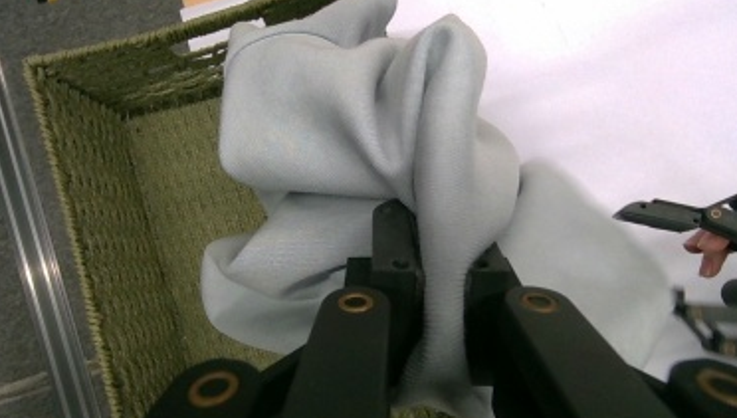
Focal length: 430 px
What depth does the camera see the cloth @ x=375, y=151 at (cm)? roughly 10.5 cm
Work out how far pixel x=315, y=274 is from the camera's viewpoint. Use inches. roughly 5.5 in
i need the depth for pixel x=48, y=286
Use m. roughly 1.083 m
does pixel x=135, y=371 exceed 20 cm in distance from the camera yes
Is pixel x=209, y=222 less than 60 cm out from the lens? yes
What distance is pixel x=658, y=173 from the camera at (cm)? roughly 41.7 cm
